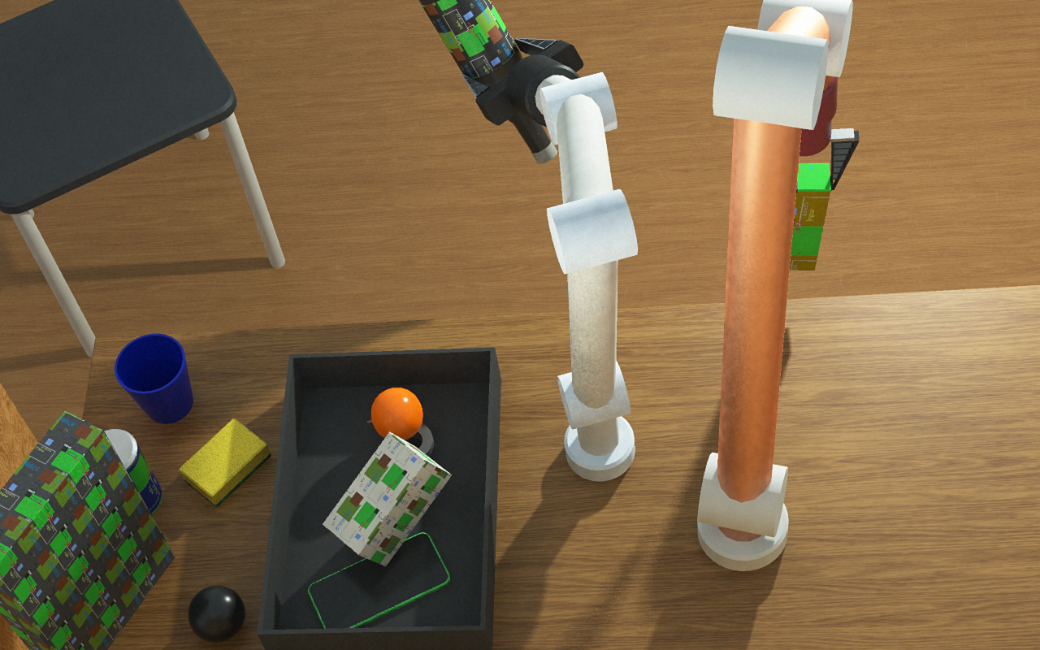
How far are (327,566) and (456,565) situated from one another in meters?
0.156

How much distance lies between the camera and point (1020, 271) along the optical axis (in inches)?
124.31

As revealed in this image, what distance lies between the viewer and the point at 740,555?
202.5 centimetres

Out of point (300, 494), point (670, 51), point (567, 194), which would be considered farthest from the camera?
point (670, 51)

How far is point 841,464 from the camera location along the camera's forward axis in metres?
2.119

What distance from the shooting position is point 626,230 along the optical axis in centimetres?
162.2

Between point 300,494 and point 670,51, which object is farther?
point 670,51

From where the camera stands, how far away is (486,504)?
2049 mm

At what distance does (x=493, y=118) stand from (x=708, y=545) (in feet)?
1.836

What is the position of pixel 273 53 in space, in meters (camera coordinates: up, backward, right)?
(0.566, -3.645, -0.514)

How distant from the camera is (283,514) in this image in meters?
2.109

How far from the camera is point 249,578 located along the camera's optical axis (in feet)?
6.917

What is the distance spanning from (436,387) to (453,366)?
4.9cm

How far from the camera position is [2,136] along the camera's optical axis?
9.701 feet

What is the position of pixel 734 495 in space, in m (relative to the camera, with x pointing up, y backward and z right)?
(-0.191, -1.961, 0.240)

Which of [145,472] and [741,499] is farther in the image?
[145,472]

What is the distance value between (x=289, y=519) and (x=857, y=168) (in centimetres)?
159.4
